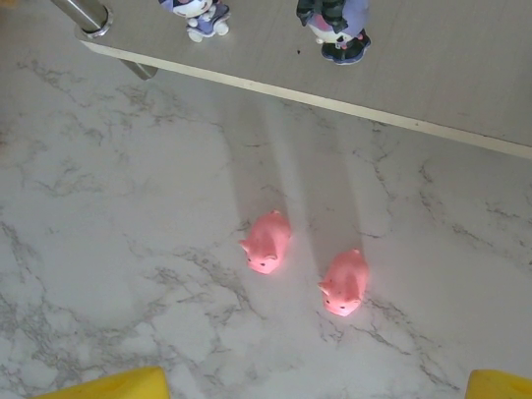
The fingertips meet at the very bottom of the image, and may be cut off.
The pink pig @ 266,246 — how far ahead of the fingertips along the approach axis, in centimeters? 19.1 centimeters
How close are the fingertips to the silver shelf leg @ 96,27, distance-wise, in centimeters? 34.6 centimeters
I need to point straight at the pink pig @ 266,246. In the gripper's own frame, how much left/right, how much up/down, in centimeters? 3.9 centimeters left, 5.4 centimeters down
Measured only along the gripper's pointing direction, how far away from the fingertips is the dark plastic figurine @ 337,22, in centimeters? 17.3 centimeters
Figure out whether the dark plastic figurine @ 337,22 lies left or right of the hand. Right
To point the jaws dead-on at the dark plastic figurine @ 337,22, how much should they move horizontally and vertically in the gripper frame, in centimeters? 1.0 centimeters right, 9.2 centimeters up
